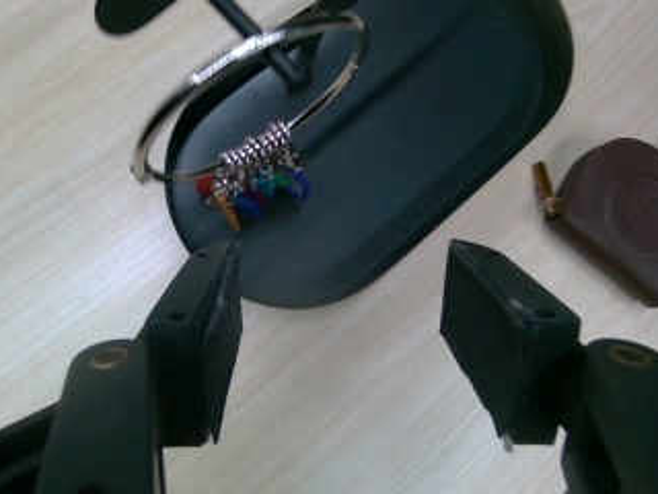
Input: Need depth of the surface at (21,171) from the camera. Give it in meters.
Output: 0.253
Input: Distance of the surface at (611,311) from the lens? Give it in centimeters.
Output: 33.1
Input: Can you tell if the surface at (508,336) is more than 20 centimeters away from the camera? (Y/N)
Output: N
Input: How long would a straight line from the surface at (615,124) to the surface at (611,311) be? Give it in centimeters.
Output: 13.9
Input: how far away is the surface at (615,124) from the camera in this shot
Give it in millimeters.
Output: 345
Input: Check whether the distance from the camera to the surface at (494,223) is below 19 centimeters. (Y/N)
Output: N
